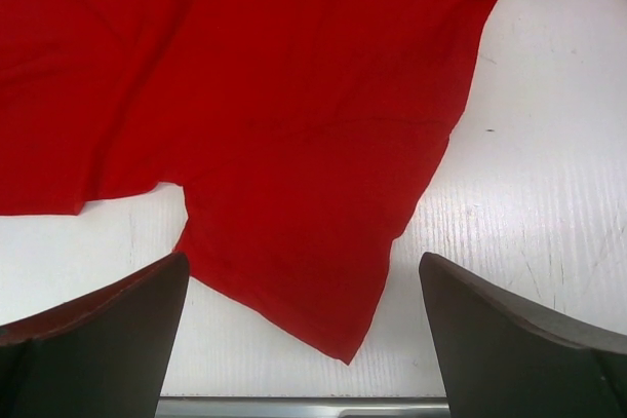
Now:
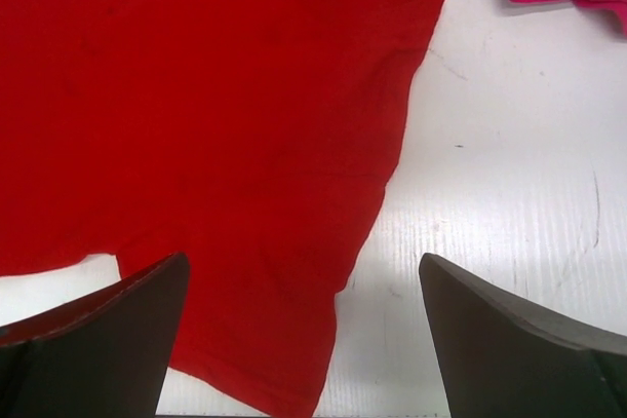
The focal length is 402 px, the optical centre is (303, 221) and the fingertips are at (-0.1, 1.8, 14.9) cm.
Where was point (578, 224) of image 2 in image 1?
[614, 204]
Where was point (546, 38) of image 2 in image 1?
[578, 15]
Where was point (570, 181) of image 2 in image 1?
[605, 162]
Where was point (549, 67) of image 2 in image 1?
[582, 45]
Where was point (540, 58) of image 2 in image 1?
[572, 36]
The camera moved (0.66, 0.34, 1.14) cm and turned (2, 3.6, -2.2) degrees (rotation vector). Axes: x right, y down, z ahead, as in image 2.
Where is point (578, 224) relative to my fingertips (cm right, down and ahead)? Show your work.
In image 1: (614, 204)
Lens distortion: small
Without the rotation = (614, 204) rotated by (-2, -3.6, 2.2) degrees = (575, 229)
Disparity in y = 229 - 224 = 5 px, too small to triangulate
Depth by eye ~ 25.7 cm
Right of the camera ~ 17.8 cm
Down from the camera ~ 0.2 cm
From the fingertips = (right, down, depth) - fingertips = (17.8, 0.2, 25.7) - (-0.1, 1.8, 14.9) = (17.9, -1.6, 10.8) cm
Between the fingers? no
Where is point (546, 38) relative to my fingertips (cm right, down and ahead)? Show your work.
In image 1: (578, 15)
Lens distortion: small
Without the rotation = (578, 15) rotated by (-2, -3.6, 2.2) degrees = (545, 50)
Disparity in y = 50 - 38 = 12 px
Pixels from centre = 50 - 221 = -171 px
Depth = (focal length * move down - pixels from centre * move ahead) / disparity = (402 * 0.34 - (-171) * 1.14) / 12 = (136.68 - (-194.94)) / 12 = 331.62 / 12 = 27.6 cm
Right of the camera ~ 16.9 cm
Down from the camera ~ -12.8 cm
From the fingertips = (right, down, depth) - fingertips = (16.9, -12.8, 27.6) - (-0.1, 1.8, 14.9) = (17.0, -14.6, 12.7) cm
Between the fingers? no
